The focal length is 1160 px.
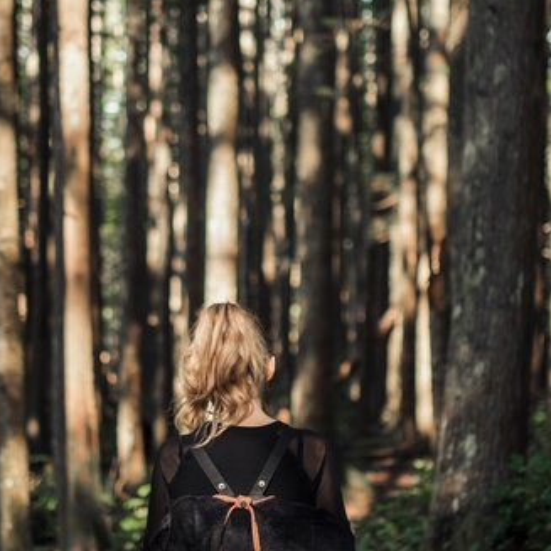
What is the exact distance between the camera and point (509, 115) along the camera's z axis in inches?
349

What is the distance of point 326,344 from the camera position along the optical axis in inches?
538

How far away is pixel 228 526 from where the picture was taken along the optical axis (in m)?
3.27

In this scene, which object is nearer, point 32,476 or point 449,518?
point 449,518

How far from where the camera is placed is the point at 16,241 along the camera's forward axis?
11379 mm

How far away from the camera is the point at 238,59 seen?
14167 millimetres

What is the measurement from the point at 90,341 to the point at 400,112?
13.1 m

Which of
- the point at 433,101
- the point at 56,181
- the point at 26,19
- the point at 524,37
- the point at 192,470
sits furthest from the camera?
the point at 26,19

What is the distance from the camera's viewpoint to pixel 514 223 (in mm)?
8910

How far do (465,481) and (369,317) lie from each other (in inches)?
689

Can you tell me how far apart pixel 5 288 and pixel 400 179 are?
1141 centimetres

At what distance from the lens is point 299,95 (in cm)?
1429

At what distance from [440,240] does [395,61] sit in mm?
8537

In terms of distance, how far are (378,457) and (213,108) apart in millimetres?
8961

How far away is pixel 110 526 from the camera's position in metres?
12.4

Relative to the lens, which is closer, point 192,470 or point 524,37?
point 192,470

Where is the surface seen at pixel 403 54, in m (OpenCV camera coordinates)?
(2.40, -4.15, 21.90)

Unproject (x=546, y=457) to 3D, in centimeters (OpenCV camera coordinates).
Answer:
(244, 163, 1053)

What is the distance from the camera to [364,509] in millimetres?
14691

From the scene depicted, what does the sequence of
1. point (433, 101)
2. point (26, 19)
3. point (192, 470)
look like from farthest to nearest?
point (26, 19)
point (433, 101)
point (192, 470)

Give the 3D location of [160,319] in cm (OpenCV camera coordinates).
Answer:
(-228, 87, 2312)

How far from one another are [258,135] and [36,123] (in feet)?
21.2

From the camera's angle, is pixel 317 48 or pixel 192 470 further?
pixel 317 48
